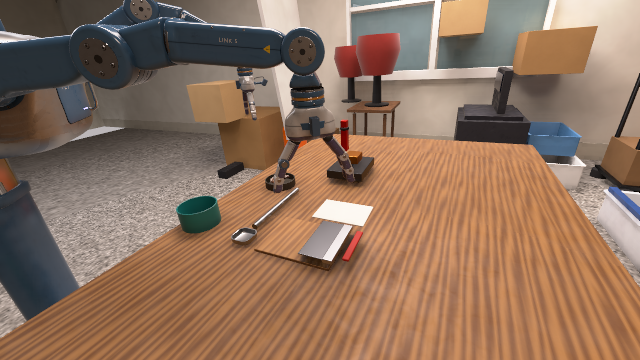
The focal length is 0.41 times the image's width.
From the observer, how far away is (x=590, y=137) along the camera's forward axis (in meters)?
2.81

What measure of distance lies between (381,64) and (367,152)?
1799mm

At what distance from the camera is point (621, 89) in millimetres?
2579

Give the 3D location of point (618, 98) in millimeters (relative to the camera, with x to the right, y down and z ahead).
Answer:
(2845, -777, 2611)

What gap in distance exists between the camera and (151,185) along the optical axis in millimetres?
2987

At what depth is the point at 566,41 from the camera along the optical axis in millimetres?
2263

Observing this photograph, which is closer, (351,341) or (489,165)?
(351,341)

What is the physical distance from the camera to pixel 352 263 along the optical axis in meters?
0.56

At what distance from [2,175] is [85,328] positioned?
60.6cm

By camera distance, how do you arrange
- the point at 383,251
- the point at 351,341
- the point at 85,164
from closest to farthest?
the point at 351,341, the point at 383,251, the point at 85,164

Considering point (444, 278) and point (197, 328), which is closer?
point (197, 328)

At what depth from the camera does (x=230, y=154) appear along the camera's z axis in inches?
130.42

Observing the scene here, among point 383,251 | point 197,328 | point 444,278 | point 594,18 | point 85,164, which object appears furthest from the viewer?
point 85,164

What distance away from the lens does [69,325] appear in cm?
46.2

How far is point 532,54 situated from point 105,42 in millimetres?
3061

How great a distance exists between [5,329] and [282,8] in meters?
2.94

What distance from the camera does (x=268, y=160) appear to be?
3.18 m

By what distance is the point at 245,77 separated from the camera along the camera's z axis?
104.8 centimetres

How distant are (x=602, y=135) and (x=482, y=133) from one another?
1.42 m

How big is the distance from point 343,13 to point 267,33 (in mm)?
3416

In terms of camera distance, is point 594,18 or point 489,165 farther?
point 594,18

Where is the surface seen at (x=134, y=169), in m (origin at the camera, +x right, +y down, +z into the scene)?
(-2.368, -0.134, 3.498)

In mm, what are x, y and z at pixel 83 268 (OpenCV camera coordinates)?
(-1547, 579, 1793)
